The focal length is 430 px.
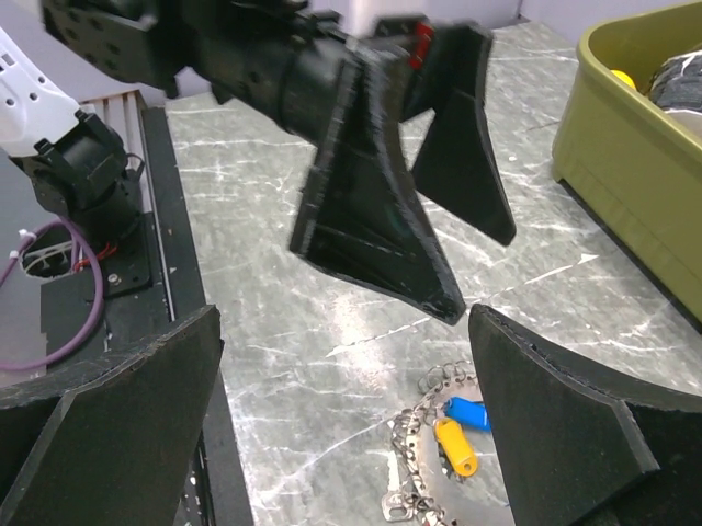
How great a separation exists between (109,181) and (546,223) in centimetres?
49.2

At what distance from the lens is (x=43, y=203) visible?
0.432 m

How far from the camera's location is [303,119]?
0.218 m

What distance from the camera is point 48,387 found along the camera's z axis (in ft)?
0.259

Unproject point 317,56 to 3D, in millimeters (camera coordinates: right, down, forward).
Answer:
(-20, -99, 208)

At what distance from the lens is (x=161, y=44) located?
22.6 centimetres

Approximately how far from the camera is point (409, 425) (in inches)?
15.11

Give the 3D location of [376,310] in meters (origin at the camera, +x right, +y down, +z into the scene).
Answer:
(0.018, 0.052, 0.454)

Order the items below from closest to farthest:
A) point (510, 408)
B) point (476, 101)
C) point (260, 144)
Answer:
point (510, 408) < point (476, 101) < point (260, 144)

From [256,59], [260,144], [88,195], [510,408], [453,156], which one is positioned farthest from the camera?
[260,144]

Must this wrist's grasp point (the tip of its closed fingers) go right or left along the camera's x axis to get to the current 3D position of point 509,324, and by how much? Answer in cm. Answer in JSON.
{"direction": "right", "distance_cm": 4.7}

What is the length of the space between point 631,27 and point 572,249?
0.258m

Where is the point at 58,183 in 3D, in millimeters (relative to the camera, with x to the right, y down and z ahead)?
(-287, -74, 407)

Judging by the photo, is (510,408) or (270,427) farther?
(270,427)

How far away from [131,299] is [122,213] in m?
0.100

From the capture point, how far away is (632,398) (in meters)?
0.070

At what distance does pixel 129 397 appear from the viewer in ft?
0.299

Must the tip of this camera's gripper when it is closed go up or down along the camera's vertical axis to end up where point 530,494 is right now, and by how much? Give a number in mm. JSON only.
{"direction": "down", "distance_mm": 35}

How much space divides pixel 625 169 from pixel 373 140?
38.6 cm

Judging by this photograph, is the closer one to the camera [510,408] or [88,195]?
[510,408]

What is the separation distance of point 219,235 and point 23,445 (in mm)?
475

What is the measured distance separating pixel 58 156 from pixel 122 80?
19.8 cm

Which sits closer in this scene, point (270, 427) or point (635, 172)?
point (270, 427)

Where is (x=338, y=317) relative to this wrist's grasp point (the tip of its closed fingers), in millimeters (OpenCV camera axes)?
(-16, 40, 301)

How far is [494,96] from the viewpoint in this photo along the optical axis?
679mm

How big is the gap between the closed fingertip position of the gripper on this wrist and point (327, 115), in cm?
7.8

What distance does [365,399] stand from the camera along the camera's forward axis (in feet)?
1.309
